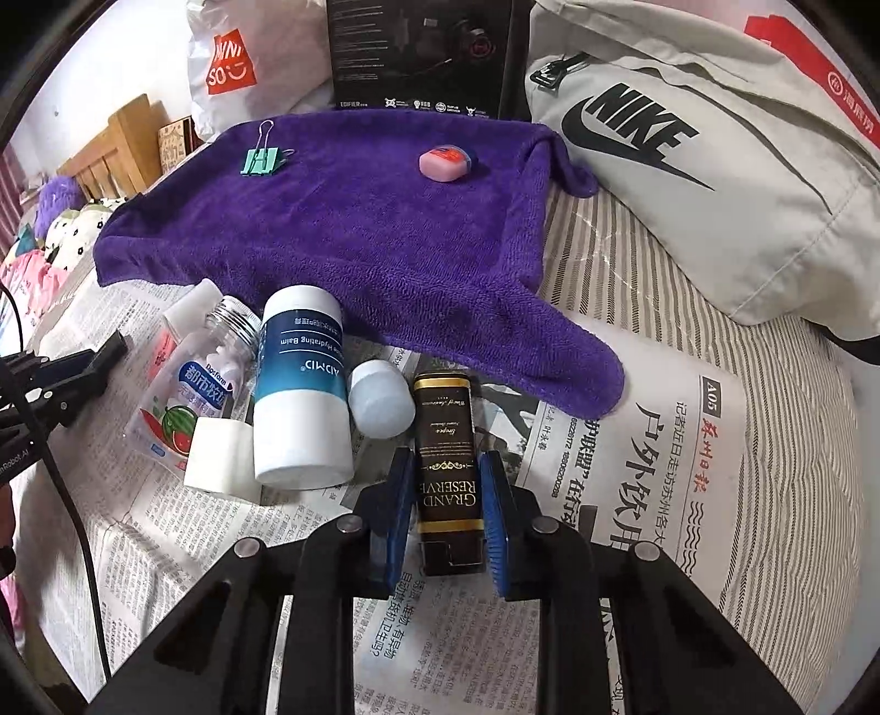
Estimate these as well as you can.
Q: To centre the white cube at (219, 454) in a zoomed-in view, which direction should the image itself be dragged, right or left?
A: right
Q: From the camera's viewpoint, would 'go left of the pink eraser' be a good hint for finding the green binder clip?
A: yes
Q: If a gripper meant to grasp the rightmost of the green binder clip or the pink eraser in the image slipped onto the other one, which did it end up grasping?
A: the green binder clip
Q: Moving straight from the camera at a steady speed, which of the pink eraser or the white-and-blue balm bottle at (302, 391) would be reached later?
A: the pink eraser
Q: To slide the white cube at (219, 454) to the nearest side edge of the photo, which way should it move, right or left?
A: left
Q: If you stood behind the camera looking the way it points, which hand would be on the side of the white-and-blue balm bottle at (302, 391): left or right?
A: left
